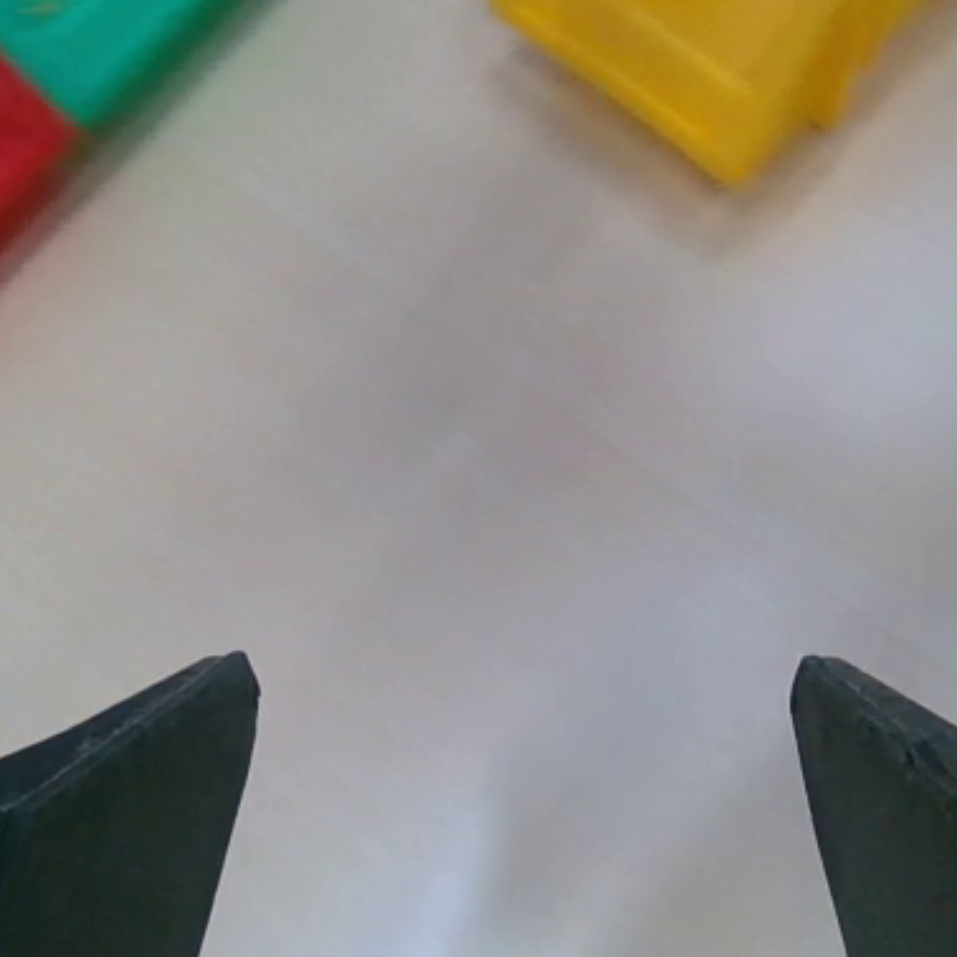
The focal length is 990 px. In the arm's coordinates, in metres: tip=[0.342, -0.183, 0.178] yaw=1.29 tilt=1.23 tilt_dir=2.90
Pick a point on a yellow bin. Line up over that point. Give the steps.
Yellow bin: at (732, 34)
Going straight down, the gripper lands at: (605, 794)
Error right in the image ~ 0.056 m
Error up in the image ~ 0.274 m
Image right, in the arm's axes = (cos(yaw), sin(yaw)) = (cos(1.29), sin(1.29)) = (0.277, 0.961)
Image up, in the arm's axes = (-sin(yaw), cos(yaw)) = (-0.961, 0.277)
Move = error right * image right + error up * image up = 0.056 * (0.277, 0.961) + 0.274 * (-0.961, 0.277) = (-0.248, 0.130) m
New position = tip + move = (0.342, -0.183) + (-0.248, 0.130) = (0.094, -0.053) m
Distance to move = sqrt((-0.248)**2 + 0.130**2) = 0.280 m
Lined up already (within 0.02 m)? 0.280 >= 0.02, so no
